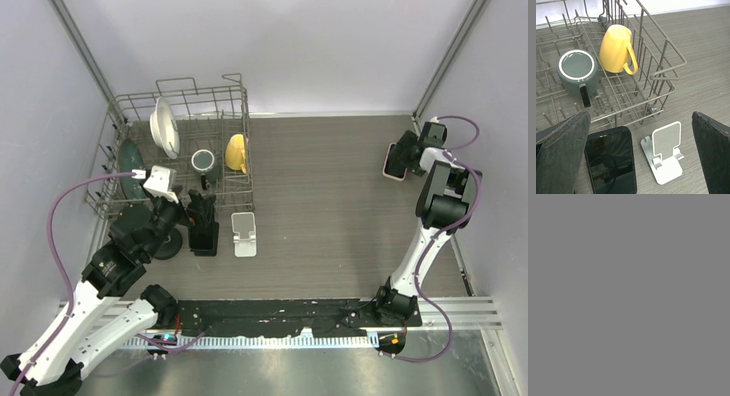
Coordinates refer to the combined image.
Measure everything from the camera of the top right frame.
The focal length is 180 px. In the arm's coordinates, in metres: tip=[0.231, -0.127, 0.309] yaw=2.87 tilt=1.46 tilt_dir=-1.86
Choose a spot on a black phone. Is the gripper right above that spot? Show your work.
Black phone: at (611, 163)
Spot straight below the gripper: (627, 162)
Gap right in the picture ≈ -0.026 m
Gap up in the picture ≈ -0.003 m
Picture right, in the arm's axes = (cos(yaw), sin(yaw)) = (cos(2.87), sin(2.87)) = (-0.963, 0.268)
Picture up, in the arm's axes = (-sin(yaw), cos(yaw)) = (-0.268, -0.963)
Move = gap right * picture right + gap up * picture up = -0.026 * (-0.963, 0.268) + (-0.003) * (-0.268, -0.963) = (0.026, -0.004) m
Goal = tip + move = (0.231, -0.127) + (0.026, -0.004) = (0.257, -0.131) m
Distance to move = sqrt(0.026^2 + (-0.004)^2) = 0.026 m
Lined up (within 0.02 m)? 0.026 >= 0.02, so no
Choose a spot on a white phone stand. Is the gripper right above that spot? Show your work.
White phone stand: at (664, 152)
Spot straight below the gripper: (627, 162)
Gap right in the picture ≈ 0.079 m
Gap up in the picture ≈ 0.033 m
Picture right, in the arm's axes = (cos(yaw), sin(yaw)) = (cos(2.87), sin(2.87)) = (-0.963, 0.268)
Picture up, in the arm's axes = (-sin(yaw), cos(yaw)) = (-0.268, -0.963)
Move = gap right * picture right + gap up * picture up = 0.079 * (-0.963, 0.268) + 0.033 * (-0.268, -0.963) = (-0.085, -0.011) m
Goal = tip + move = (0.231, -0.127) + (-0.085, -0.011) = (0.146, -0.138) m
Distance to move = sqrt((-0.085)^2 + (-0.011)^2) = 0.086 m
Lined up (within 0.02 m)? 0.086 >= 0.02, so no
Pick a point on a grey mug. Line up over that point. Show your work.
Grey mug: at (578, 67)
Spot straight below the gripper: (627, 162)
Gap right in the picture ≈ -0.112 m
Gap up in the picture ≈ 0.185 m
Picture right, in the arm's axes = (cos(yaw), sin(yaw)) = (cos(2.87), sin(2.87)) = (-0.963, 0.268)
Picture up, in the arm's axes = (-sin(yaw), cos(yaw)) = (-0.268, -0.963)
Move = gap right * picture right + gap up * picture up = -0.112 * (-0.963, 0.268) + 0.185 * (-0.268, -0.963) = (0.058, -0.208) m
Goal = tip + move = (0.231, -0.127) + (0.058, -0.208) = (0.289, -0.335) m
Distance to move = sqrt(0.058^2 + (-0.208)^2) = 0.216 m
Lined up to begin with (within 0.02 m)? 0.216 >= 0.02, so no
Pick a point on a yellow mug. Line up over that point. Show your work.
Yellow mug: at (617, 48)
Spot straight below the gripper: (627, 162)
Gap right in the picture ≈ -0.035 m
Gap up in the picture ≈ 0.253 m
Picture right, in the arm's axes = (cos(yaw), sin(yaw)) = (cos(2.87), sin(2.87)) = (-0.963, 0.268)
Picture up, in the arm's axes = (-sin(yaw), cos(yaw)) = (-0.268, -0.963)
Move = gap right * picture right + gap up * picture up = -0.035 * (-0.963, 0.268) + 0.253 * (-0.268, -0.963) = (-0.034, -0.253) m
Goal = tip + move = (0.231, -0.127) + (-0.034, -0.253) = (0.197, -0.380) m
Distance to move = sqrt((-0.034)^2 + (-0.253)^2) = 0.255 m
Lined up to begin with (within 0.02 m)? 0.255 >= 0.02, so no
